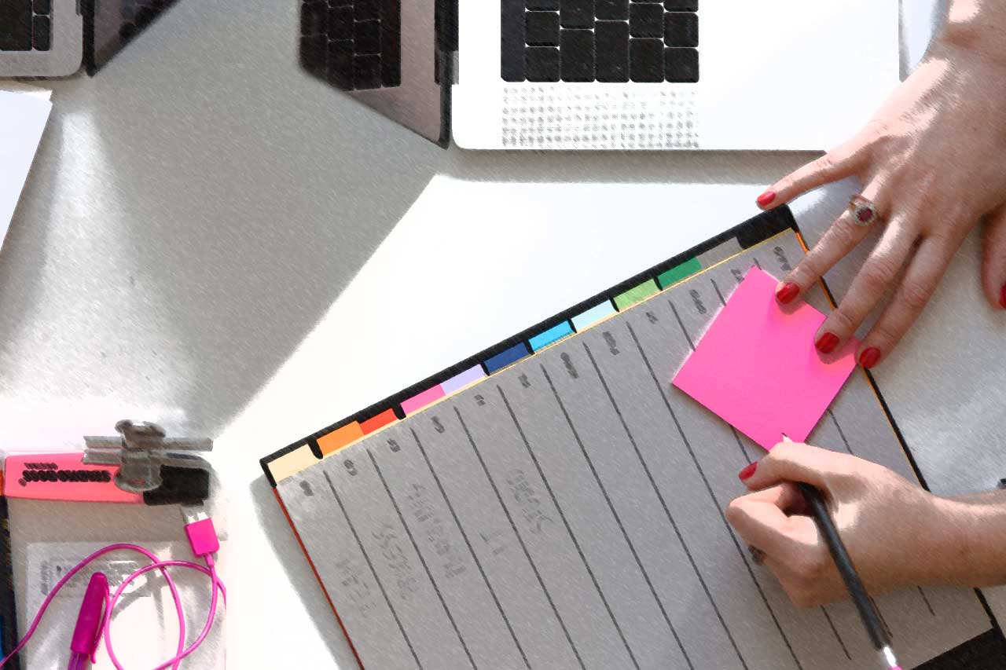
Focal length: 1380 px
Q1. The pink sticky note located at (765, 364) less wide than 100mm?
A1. Yes.

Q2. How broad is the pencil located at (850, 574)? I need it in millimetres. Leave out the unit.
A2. 8

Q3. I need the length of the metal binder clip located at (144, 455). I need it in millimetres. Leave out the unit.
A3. 71

